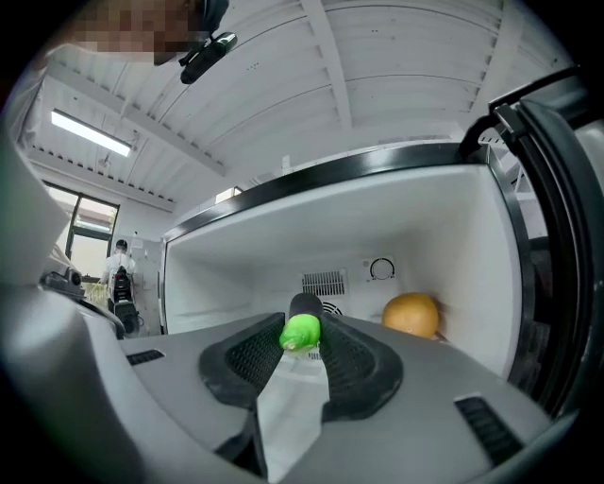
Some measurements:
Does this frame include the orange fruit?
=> yes
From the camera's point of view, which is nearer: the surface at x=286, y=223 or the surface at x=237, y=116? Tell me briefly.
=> The surface at x=286, y=223, I think.
